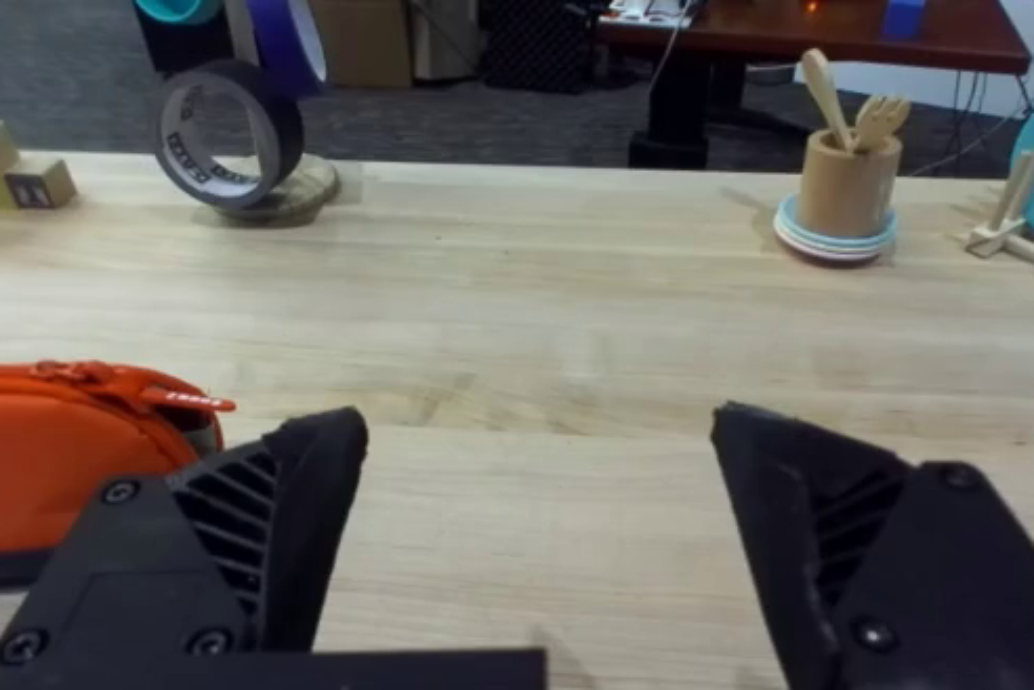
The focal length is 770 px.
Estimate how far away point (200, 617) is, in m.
0.114
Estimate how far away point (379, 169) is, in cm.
63.9
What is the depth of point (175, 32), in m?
2.996
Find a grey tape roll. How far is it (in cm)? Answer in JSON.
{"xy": [211, 181], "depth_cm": 56.0}
